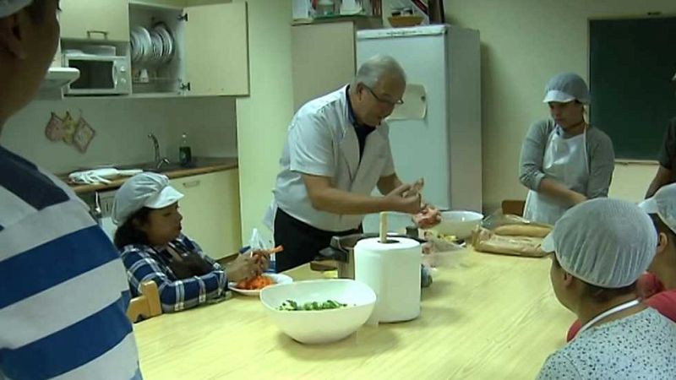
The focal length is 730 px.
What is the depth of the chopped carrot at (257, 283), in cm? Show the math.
Opposite edges: (238, 288), (270, 276)
Physical size: about 10.6 cm
Apparent size = sqrt((270 - 238)^2 + (288 - 276)^2) = 34 px
Distance from the camera = focal length * physical size / apparent size = 730 * 10.6 / 34 = 227.6 cm
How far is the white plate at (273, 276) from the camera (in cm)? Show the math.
Opposite edges: (233, 291), (290, 276)
Physical size: about 18.6 cm
Apparent size = sqrt((290 - 233)^2 + (291 - 276)^2) = 59 px
Distance from the camera = focal length * physical size / apparent size = 730 * 18.6 / 59 = 230.1 cm
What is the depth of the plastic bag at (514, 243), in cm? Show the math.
Opposite edges: (472, 239), (547, 253)
Physical size: about 28.9 cm
Apparent size = sqrt((547 - 472)^2 + (253 - 239)^2) = 76 px
Distance from the camera = focal length * physical size / apparent size = 730 * 28.9 / 76 = 277.6 cm
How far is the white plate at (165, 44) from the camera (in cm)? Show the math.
Opposite edges: (159, 22), (169, 61)
Physical size: about 30.0 cm
Apparent size = sqrt((169 - 159)^2 + (61 - 22)^2) = 40 px
Distance from the camera = focal length * physical size / apparent size = 730 * 30.0 / 40 = 547.5 cm
